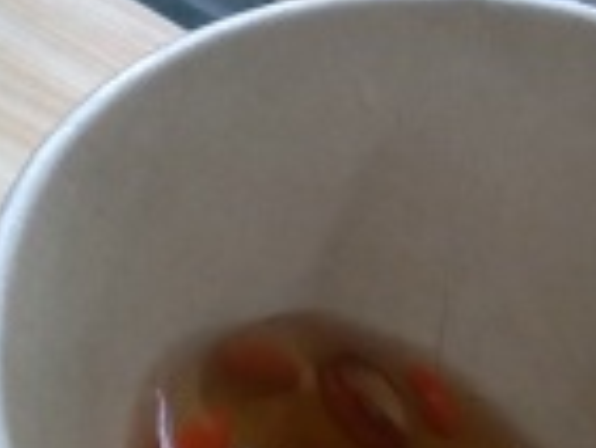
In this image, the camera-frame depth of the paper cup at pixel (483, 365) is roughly one hundred twenty-four millimetres.
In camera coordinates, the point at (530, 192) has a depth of one hundred six millimetres.
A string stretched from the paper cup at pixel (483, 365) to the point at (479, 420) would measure eight millimetres.
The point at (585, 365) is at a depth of one hundred twelve millimetres.
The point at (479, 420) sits one hundred twenty-four millimetres from the camera.
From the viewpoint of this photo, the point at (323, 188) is one hundred eight millimetres away.
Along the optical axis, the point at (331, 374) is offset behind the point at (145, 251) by twenty-nine millimetres.
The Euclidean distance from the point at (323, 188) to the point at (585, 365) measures thirty-nine millimetres.
